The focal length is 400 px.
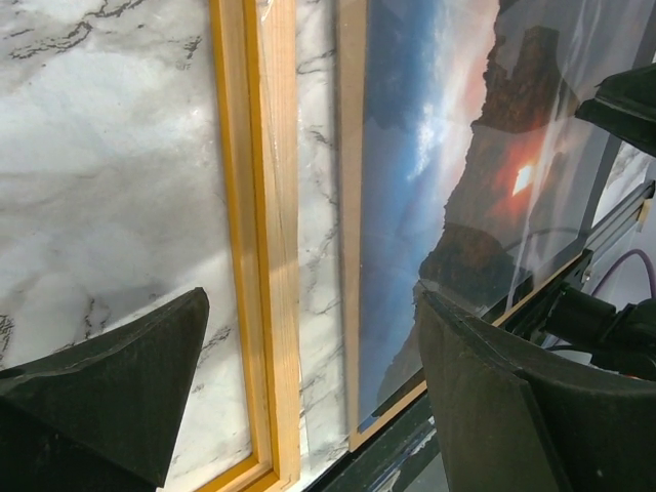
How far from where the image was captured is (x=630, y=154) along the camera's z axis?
0.492m

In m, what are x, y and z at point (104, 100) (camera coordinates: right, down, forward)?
(-0.068, -0.045, 0.119)

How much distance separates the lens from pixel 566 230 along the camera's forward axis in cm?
43.3

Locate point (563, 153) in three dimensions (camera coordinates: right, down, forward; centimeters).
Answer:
(20.3, -8.5, 34.7)

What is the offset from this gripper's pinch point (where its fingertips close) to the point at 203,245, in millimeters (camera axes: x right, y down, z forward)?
(-44, -21, 11)

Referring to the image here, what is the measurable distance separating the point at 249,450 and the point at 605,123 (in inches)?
14.20

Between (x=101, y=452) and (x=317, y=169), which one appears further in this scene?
(x=317, y=169)

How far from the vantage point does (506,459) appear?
7.8 cm

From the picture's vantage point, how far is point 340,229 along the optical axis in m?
0.204

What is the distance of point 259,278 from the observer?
17.5 centimetres

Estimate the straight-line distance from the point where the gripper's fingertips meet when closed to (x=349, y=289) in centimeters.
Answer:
8.0

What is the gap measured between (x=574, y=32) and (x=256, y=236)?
0.274 m

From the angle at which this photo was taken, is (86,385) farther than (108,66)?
No

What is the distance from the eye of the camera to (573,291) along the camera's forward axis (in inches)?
18.63

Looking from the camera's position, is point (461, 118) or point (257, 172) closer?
point (257, 172)

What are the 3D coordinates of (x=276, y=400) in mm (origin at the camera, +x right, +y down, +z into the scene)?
(-27, 74, 199)

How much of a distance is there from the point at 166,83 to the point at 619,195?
590 mm

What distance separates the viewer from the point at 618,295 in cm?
72.2

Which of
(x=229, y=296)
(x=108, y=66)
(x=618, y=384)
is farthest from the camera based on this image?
(x=229, y=296)

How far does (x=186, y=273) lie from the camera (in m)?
0.159

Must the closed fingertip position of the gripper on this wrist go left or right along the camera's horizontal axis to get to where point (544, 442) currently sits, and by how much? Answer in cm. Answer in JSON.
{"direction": "right", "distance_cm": 4.1}

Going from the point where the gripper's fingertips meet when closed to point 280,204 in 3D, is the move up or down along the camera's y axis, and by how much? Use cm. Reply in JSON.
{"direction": "up", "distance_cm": 3.7}

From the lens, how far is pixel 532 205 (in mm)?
347

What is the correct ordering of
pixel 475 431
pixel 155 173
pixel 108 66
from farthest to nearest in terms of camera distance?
pixel 155 173 → pixel 108 66 → pixel 475 431

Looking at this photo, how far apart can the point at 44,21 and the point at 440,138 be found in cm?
18.4

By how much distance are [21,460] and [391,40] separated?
188mm

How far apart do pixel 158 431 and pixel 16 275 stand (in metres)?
0.066
